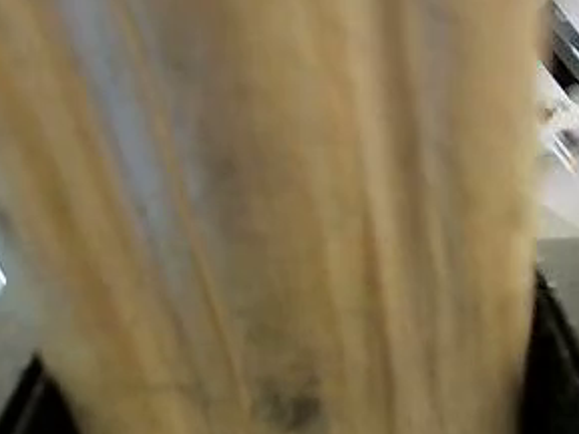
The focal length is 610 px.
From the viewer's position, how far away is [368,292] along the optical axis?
54 millimetres

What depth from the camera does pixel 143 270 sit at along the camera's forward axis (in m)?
0.05

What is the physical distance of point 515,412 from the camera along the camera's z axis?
64 millimetres

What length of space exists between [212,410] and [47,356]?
1.6 centimetres

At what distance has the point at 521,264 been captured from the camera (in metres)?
0.06

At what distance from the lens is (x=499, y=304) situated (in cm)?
5.6

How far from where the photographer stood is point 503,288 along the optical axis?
0.06 m

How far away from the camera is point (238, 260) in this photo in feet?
0.17

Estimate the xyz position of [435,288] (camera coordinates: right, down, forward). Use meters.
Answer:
(0.013, 0.006, 0.055)

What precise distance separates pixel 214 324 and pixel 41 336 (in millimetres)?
16

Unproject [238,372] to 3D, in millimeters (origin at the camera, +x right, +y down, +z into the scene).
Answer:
(-5, 14, 58)

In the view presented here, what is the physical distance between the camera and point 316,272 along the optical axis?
2.10 inches

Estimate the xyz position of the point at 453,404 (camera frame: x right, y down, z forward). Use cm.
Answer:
(1.6, 1.8, 6.1)

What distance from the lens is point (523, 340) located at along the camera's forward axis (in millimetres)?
60

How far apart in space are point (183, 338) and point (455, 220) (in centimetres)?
2.6
